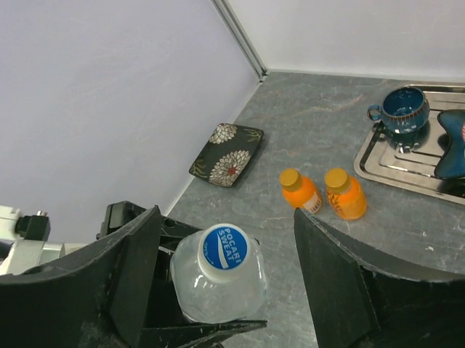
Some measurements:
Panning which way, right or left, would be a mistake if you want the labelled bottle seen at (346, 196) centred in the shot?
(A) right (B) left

B

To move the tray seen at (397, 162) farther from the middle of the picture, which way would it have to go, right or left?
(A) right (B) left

A

